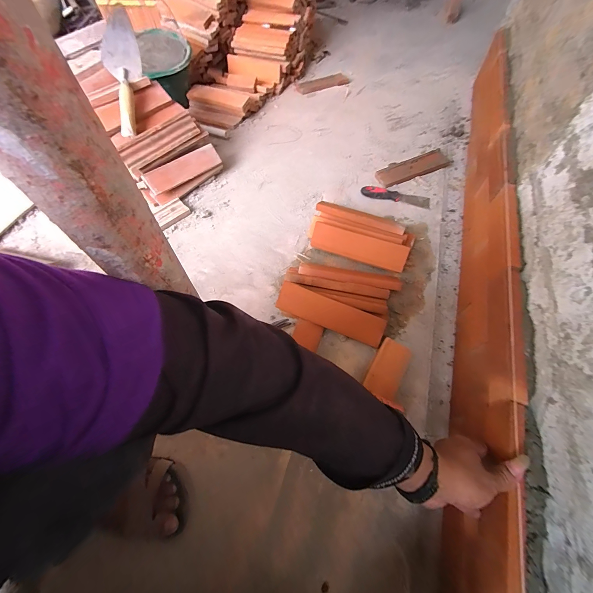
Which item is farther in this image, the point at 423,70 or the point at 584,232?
the point at 423,70

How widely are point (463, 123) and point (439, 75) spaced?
1.347 ft

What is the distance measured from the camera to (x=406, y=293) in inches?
25.60

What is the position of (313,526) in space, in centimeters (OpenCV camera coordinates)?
(2.7, 37.3, 44.8)

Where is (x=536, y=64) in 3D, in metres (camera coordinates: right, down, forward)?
(0.568, -0.549, 0.653)

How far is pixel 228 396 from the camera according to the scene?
18.4 cm

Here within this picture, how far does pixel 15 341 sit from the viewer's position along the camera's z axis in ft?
0.368

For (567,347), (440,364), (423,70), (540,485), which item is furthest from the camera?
(423,70)

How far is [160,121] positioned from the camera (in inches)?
29.75

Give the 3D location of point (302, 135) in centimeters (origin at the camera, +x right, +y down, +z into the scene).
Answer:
(2.2, -60.0, 103.0)

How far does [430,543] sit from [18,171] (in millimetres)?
652

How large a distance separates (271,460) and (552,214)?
0.627 meters

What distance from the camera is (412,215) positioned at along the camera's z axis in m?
0.784

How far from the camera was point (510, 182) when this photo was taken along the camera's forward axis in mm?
597

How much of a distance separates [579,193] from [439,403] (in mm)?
403

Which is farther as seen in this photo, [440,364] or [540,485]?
[440,364]

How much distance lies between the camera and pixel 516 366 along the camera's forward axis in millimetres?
390

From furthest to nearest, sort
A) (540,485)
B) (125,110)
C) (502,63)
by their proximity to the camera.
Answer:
1. (502,63)
2. (125,110)
3. (540,485)

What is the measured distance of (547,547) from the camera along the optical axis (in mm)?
290

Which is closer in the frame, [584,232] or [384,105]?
[584,232]

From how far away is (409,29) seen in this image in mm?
1586

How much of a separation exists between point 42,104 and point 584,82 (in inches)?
28.88

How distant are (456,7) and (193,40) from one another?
1579 millimetres
